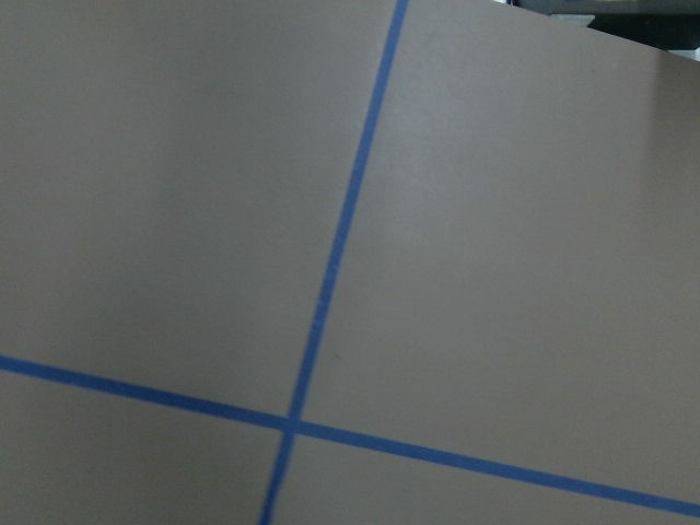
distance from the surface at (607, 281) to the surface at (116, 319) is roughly 15.5 in
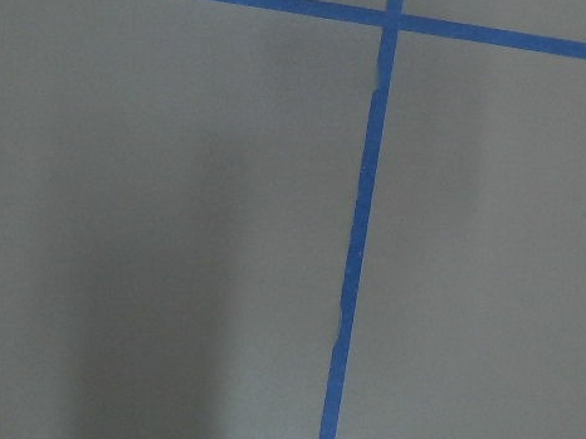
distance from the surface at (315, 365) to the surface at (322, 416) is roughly 1.3 in
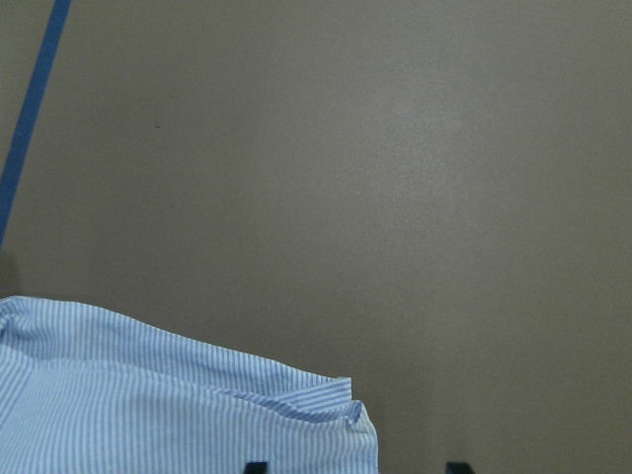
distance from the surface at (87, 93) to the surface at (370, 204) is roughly 7.0 in
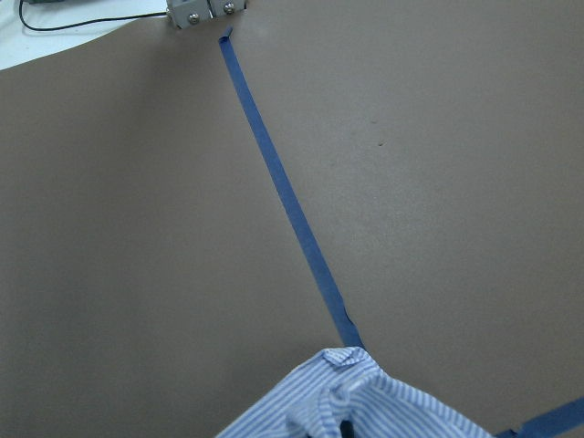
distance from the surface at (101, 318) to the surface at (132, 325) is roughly 0.8 in
